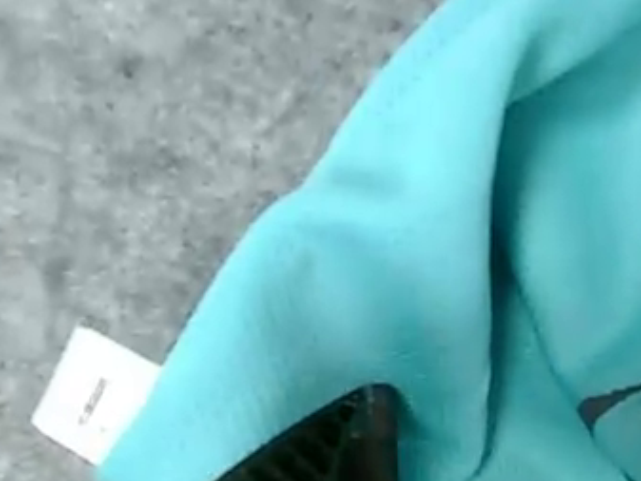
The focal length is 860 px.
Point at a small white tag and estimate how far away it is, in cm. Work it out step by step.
Pixel: (97, 390)
Opposite edges: (53, 374), (131, 418)
Apparent size = √((131 − 53)² + (418 − 374)²) = 90 px
Actual size ≈ 1.3 cm
Depth = focal length × actual size ÷ apparent size = 860 × 1.3 ÷ 90 = 12.4 cm
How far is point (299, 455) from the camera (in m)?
0.111
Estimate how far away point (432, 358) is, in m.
0.122
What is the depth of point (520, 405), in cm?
12.8
